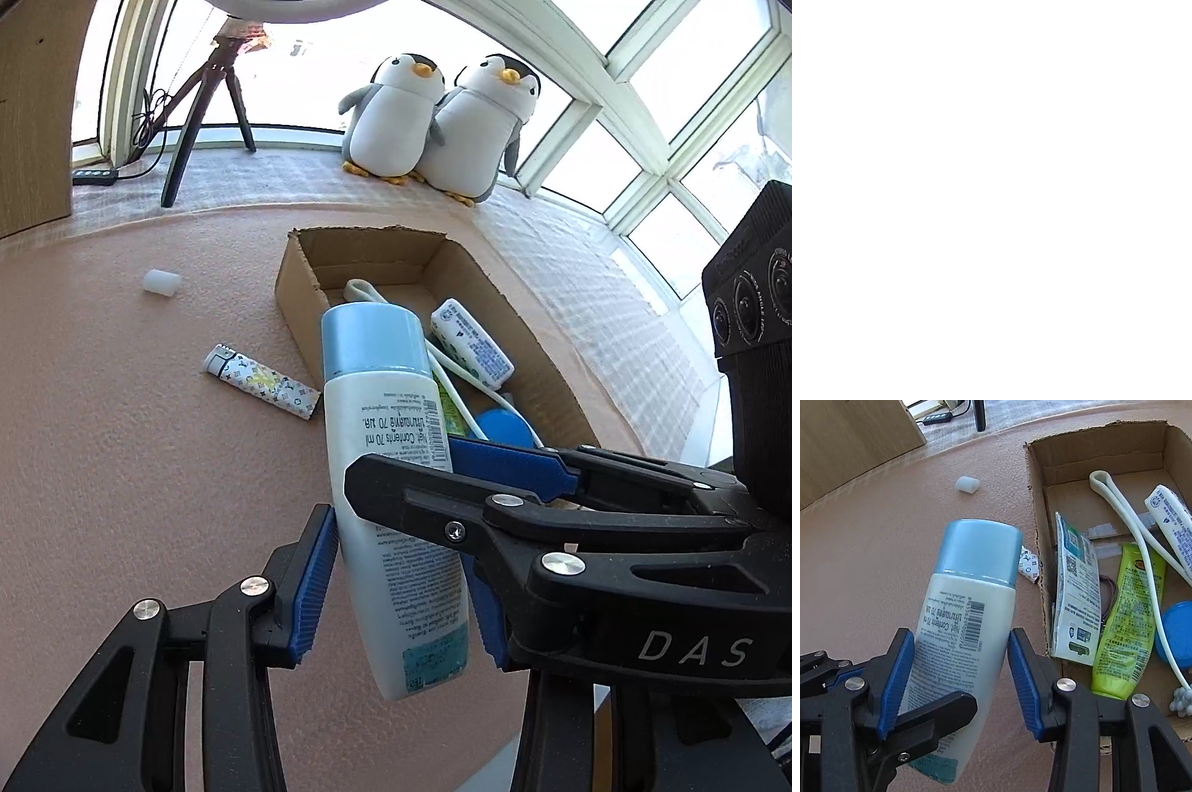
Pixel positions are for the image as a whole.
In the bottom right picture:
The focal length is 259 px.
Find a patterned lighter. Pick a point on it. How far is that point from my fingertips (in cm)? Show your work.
Where the fingertips would meet: at (961, 637), depth ≈ 12.9 cm
Patterned lighter: at (1028, 567), depth ≈ 22.5 cm
Forward = object depth - fingertip depth = 22.5 - 12.9 = 9.6 cm
Right of the fingertips ≈ 6.0 cm
Down from the fingertips ≈ -3.6 cm
Total distance = √(forward² + right² + down²) = √(9.6² + 6.0² + (-3.6)²) = 11.9 cm
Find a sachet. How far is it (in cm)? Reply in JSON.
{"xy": [1077, 599], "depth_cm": 15.8}
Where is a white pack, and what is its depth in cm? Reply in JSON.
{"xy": [1180, 537], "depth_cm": 13.4}
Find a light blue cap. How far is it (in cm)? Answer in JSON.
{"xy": [979, 552], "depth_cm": 11.4}
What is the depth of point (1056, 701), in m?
0.072
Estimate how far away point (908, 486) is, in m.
0.373
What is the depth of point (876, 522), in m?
0.369
